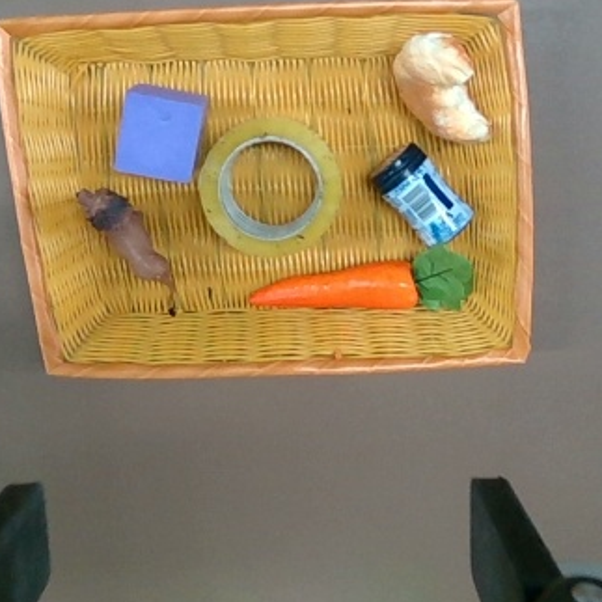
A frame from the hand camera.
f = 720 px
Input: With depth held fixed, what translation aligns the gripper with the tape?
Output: The move is 2.5 cm to the left and 0.1 cm up.
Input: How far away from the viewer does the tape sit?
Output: 59.1 cm or so.
